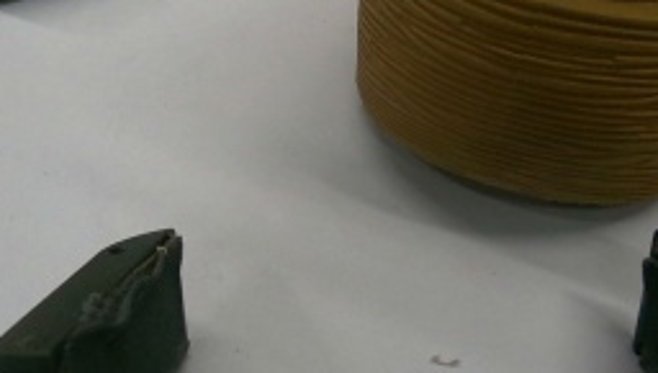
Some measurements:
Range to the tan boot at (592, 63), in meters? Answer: 0.088 m
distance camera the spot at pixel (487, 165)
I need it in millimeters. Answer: 107 mm
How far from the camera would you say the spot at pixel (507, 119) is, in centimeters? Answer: 9.9 cm
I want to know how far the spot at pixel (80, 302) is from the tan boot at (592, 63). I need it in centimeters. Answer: 8.2 cm
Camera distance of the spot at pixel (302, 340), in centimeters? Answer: 10.1 cm
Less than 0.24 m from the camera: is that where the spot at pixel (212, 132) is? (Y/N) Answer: Y
